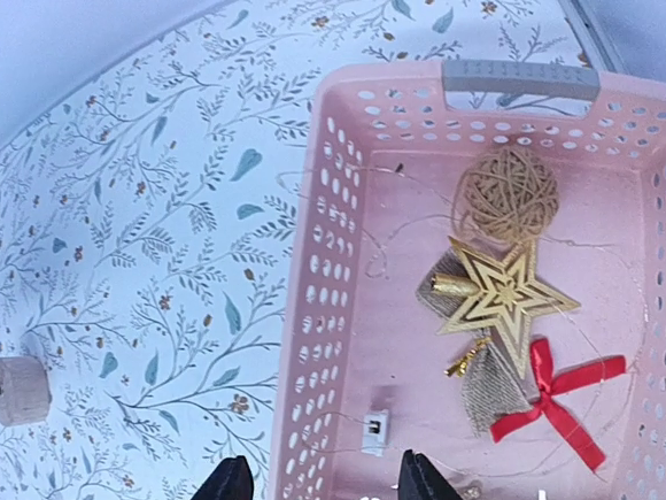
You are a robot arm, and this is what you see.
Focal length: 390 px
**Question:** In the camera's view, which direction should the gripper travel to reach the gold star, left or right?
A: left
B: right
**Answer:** B

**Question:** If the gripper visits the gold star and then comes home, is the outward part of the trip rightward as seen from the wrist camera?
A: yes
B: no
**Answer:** A

